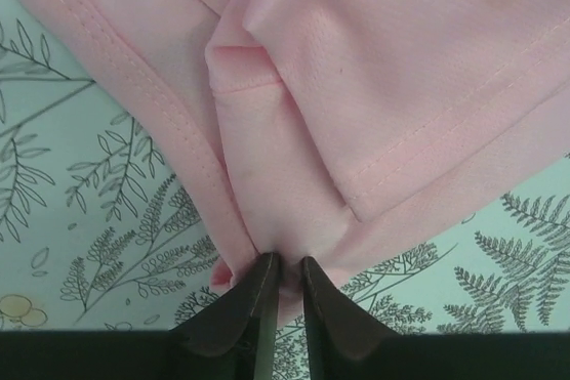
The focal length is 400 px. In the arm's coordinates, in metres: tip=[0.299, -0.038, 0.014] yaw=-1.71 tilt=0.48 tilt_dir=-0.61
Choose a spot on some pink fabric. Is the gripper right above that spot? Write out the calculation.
Pink fabric: pixel (336, 111)
Where the gripper would land: (287, 263)
Gap right in the picture ≈ 0.014 m
Gap up in the picture ≈ 0.057 m
Picture right, in the arm's axes = (cos(yaw), sin(yaw)) = (cos(-1.71), sin(-1.71)) = (-0.139, -0.990)
Picture up, in the arm's axes = (-sin(yaw), cos(yaw)) = (0.990, -0.139)
Move = gap right × picture right + gap up × picture up = 0.014 × (-0.139, -0.990) + 0.057 × (0.990, -0.139) = (0.054, -0.022) m
Goal = tip + move = (0.299, -0.038) + (0.054, -0.022) = (0.353, -0.060) m
Distance to move = √(0.054² + (-0.022)²) = 0.058 m
Lined up (within 0.02 m)? 0.058 ≥ 0.02, so no
